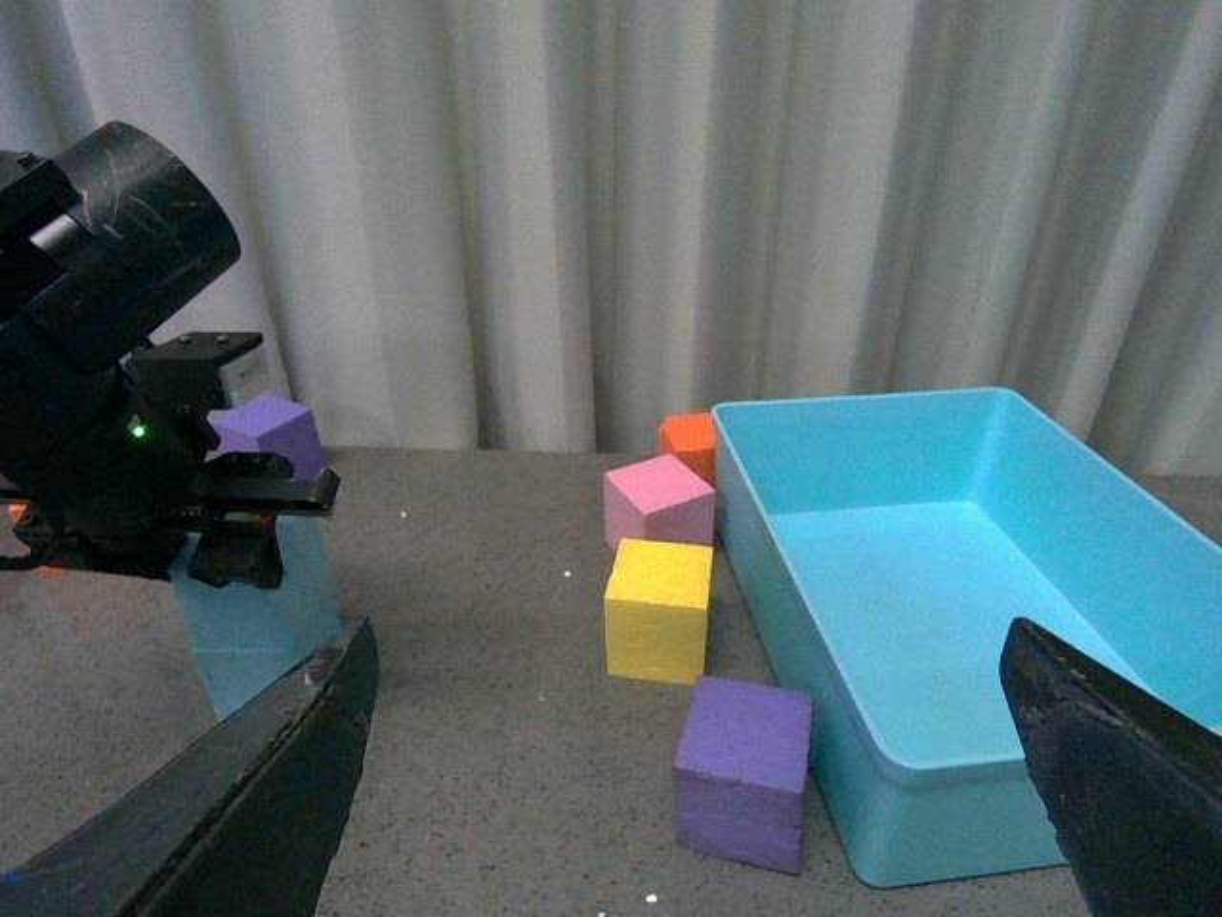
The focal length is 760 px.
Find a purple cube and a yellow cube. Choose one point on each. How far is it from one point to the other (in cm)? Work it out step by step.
Purple cube: at (745, 746), depth: about 35.0 cm
Yellow cube: at (655, 602), depth: about 43.2 cm
Difference across the image: about 6.4 cm
Depth difference = 43.2 - 35.0 = 8.2 cm
Distance = sqrt(difference across the image^2 + depth difference^2) = sqrt(6.4^2 + 8.2^2) = 10.4 cm
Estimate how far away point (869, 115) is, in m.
0.566
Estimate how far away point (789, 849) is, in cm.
34.7
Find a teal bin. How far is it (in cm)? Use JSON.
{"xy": [892, 526], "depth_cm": 60.5}
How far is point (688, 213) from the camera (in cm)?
61.5
